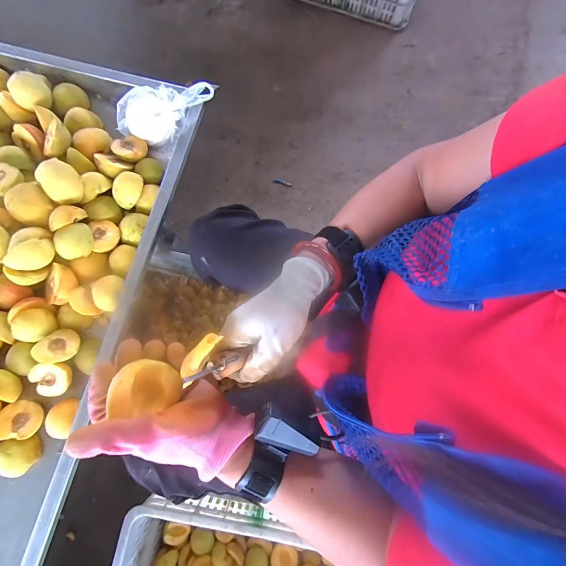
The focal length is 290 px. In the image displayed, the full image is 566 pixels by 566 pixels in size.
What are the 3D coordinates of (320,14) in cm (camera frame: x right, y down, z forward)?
(16.7, -119.8, 130.0)

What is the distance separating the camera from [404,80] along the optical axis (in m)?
1.224

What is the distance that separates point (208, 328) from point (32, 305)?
38.4cm

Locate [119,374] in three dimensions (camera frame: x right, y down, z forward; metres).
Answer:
(-0.142, 0.080, 0.252)

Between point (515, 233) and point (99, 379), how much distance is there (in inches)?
13.41

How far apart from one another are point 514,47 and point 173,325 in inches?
70.23

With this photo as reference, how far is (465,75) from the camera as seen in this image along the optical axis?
121.2 cm

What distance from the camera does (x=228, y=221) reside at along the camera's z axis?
18.67 inches

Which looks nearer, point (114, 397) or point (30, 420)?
point (114, 397)

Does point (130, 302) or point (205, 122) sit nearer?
point (130, 302)

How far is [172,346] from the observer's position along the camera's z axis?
286 millimetres

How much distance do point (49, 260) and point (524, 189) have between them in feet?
2.049

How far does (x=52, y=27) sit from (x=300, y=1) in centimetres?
134.3

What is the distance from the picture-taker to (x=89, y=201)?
51.4 centimetres

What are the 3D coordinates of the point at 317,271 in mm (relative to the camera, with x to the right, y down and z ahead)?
(36, -12, 300)

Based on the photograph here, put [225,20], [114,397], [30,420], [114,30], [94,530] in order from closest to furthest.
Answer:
[114,397] → [30,420] → [94,530] → [225,20] → [114,30]

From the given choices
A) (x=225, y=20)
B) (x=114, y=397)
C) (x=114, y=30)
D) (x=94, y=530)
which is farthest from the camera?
(x=114, y=30)

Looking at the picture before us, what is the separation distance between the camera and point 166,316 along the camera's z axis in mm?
895

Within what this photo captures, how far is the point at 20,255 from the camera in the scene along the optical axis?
1.491 feet

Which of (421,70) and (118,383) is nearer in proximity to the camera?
(118,383)

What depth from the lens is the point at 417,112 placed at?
109.9cm

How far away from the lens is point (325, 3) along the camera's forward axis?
4.224ft

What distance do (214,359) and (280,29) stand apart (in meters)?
1.527
